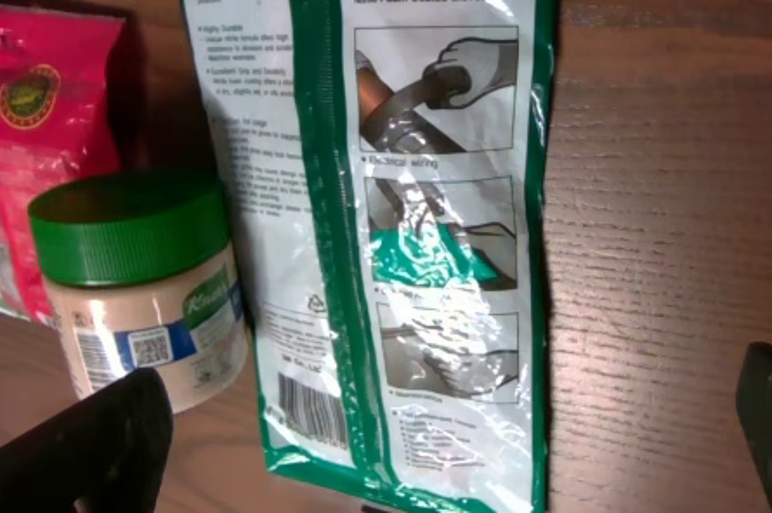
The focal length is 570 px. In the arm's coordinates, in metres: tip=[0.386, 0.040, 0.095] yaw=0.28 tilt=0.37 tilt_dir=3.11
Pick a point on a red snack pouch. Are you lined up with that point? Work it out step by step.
Red snack pouch: pixel (14, 59)
Where the gripper would land: (548, 210)
Error right in the image ≈ -0.218 m
Error up in the image ≈ 0.045 m
Image right, in the arm's axes = (cos(yaw), sin(yaw)) = (cos(0.28), sin(0.28)) = (0.961, 0.276)
Image up, in the arm's axes = (-sin(yaw), cos(yaw)) = (-0.276, 0.961)
Move = error right × image right + error up × image up = -0.218 × (0.961, 0.276) + 0.045 × (-0.276, 0.961) = (-0.222, -0.017) m
Goal = tip + move = (0.386, 0.040) + (-0.222, -0.017) = (0.164, 0.023) m
Length of the move = √((-0.222)² + (-0.017)²) = 0.223 m
Lined up (within 0.02 m)? 0.223 ≥ 0.02, so no
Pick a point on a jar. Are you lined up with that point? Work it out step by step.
Jar: pixel (129, 227)
Where the gripper would land: (548, 210)
Error right in the image ≈ -0.128 m
Error up in the image ≈ -0.005 m
Image right, in the arm's axes = (cos(yaw), sin(yaw)) = (cos(0.28), sin(0.28)) = (0.961, 0.276)
Image up, in the arm's axes = (-sin(yaw), cos(yaw)) = (-0.276, 0.961)
Move = error right × image right + error up × image up = -0.128 × (0.961, 0.276) + (-0.005) × (-0.276, 0.961) = (-0.122, -0.040) m
Goal = tip + move = (0.386, 0.040) + (-0.122, -0.040) = (0.264, 0.000) m
Length of the move = √((-0.122)² + (-0.040)²) = 0.128 m
Lined up (within 0.02 m)? 0.128 ≥ 0.02, so no
